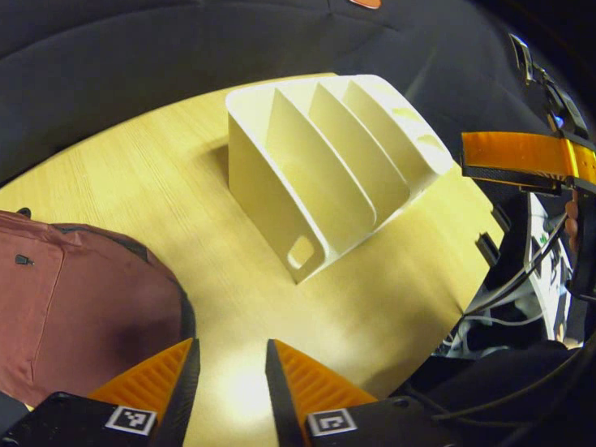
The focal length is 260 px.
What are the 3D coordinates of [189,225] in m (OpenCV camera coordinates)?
(-0.181, 0.001, 0.408)

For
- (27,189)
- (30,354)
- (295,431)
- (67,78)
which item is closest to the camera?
(295,431)

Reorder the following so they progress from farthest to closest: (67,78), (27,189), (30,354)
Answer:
(27,189), (67,78), (30,354)

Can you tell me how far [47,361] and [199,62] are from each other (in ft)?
2.292

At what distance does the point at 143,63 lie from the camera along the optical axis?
350 millimetres

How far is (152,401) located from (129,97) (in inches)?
23.73

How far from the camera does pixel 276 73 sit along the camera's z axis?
26.43 inches

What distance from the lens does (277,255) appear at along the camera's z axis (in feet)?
1.366

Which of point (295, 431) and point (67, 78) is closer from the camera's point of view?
point (295, 431)

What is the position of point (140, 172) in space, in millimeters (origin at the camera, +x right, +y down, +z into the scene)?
(-302, -124, 436)

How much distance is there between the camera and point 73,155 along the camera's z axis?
1.359 ft

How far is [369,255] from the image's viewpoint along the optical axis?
471 millimetres

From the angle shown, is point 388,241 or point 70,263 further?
point 388,241

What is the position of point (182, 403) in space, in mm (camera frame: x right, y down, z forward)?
(-40, 81, 72)

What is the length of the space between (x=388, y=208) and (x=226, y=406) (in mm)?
439

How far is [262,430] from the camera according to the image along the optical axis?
0.274 m

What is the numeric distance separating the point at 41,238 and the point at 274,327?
0.402 m

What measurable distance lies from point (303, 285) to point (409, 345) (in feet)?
0.826

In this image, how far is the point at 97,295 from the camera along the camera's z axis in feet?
0.832

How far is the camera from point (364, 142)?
1.283ft

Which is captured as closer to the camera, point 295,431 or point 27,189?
point 295,431

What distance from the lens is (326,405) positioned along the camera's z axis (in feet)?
0.249

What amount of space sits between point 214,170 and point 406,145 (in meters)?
0.371
